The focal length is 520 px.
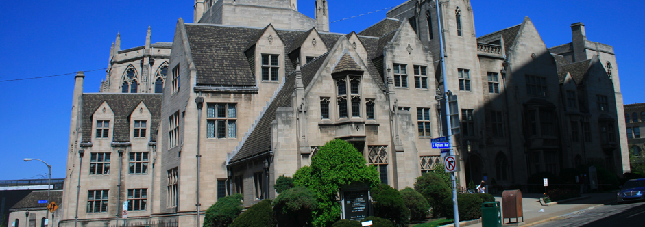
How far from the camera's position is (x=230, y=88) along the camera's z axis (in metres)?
32.0

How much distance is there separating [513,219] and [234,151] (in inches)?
634

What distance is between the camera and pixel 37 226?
70.1 m

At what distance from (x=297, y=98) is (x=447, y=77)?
16.0 meters

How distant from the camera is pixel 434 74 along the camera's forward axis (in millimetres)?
38875

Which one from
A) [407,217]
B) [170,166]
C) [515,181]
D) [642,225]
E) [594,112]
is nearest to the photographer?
[642,225]

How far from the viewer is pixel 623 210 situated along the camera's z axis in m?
24.7

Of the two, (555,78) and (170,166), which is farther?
(555,78)

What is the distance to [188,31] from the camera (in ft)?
115

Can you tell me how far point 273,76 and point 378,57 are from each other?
7522 millimetres

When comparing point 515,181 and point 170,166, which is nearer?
point 170,166

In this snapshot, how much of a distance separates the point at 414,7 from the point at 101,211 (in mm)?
31123

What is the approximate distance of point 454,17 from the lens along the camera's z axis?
40.4 m

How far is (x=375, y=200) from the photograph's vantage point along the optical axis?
80.1 feet

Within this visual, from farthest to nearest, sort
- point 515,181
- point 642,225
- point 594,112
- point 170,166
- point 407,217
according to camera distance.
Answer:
point 594,112 → point 515,181 → point 170,166 → point 407,217 → point 642,225

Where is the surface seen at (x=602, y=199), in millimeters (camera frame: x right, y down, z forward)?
(17667, 5434, 33000)

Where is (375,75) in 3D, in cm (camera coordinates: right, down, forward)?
(352, -251, 3441)

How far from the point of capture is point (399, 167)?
28188mm

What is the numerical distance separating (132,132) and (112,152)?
2333mm

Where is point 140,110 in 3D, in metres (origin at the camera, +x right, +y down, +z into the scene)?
(-16.15, -0.27, 46.28)

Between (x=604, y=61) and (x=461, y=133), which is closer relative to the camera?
(x=461, y=133)

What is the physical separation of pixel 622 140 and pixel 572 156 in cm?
1469

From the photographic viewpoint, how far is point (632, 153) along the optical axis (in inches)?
2857
